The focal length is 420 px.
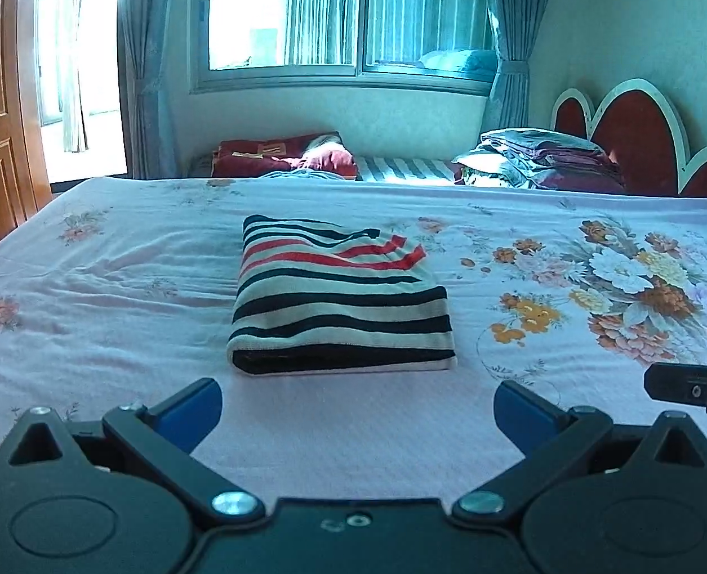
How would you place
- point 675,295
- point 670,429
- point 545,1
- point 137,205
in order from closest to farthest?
point 670,429 < point 675,295 < point 137,205 < point 545,1

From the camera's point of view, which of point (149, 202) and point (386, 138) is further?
point (386, 138)

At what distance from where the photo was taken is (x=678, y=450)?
0.226 ft

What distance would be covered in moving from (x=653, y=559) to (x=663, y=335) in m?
0.56

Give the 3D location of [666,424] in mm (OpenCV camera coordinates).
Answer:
(72, 32, 73)

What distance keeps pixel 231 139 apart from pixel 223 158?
43.9cm

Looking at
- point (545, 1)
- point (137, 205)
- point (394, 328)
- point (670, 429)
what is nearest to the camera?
point (670, 429)

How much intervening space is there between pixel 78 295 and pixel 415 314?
0.42 meters

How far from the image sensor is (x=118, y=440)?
3.02 inches

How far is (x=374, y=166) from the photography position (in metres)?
2.00

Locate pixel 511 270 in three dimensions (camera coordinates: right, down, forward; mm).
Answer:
(230, -24, 583)

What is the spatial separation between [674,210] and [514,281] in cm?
69.4

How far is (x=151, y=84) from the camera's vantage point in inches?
68.13

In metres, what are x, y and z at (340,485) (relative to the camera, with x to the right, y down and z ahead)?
(-0.010, 0.143, 0.278)

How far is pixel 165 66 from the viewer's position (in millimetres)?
1779

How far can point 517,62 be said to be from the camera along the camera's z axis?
1.91m

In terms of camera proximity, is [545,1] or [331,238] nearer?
[331,238]

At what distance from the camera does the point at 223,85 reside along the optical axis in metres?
1.95

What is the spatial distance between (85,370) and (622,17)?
7.817ft

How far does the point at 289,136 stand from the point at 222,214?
1.55m

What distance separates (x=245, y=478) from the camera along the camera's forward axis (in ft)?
0.92

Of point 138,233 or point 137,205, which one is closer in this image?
point 138,233

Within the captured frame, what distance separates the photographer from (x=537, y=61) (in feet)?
6.35
